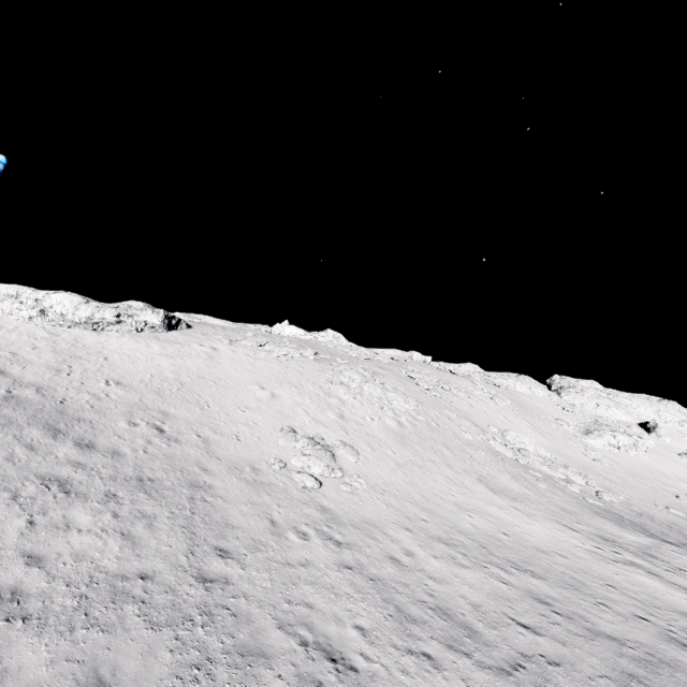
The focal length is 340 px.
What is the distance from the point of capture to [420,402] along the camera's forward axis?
28.6m

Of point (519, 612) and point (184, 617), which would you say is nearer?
point (184, 617)

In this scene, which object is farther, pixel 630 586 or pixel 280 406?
pixel 280 406

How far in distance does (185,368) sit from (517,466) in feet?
80.2

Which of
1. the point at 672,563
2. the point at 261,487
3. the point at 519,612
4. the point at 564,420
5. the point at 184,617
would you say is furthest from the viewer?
the point at 564,420

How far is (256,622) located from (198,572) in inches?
77.4

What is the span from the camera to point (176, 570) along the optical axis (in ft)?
27.7

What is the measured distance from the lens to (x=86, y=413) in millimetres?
14359

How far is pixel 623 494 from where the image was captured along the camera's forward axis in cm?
2898

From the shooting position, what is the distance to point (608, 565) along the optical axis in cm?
1545

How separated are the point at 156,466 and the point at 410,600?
376 inches

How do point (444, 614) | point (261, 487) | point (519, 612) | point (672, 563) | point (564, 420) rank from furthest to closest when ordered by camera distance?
point (564, 420) > point (672, 563) > point (261, 487) > point (519, 612) > point (444, 614)

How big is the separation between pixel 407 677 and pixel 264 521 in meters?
5.85

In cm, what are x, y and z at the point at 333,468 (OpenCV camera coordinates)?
(-48, 588, 1616)

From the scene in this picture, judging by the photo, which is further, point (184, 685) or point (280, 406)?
point (280, 406)

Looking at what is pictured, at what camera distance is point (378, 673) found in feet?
23.8

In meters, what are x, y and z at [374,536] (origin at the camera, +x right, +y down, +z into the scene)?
(1.12, 7.03, 12.54)

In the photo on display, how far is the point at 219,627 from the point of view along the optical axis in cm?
729

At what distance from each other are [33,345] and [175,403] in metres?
10.1

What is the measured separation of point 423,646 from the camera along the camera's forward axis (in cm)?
830

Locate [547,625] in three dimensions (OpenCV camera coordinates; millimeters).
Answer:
(6162, 8492, 10352)

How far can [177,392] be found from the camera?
762 inches

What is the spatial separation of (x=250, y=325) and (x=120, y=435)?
106ft
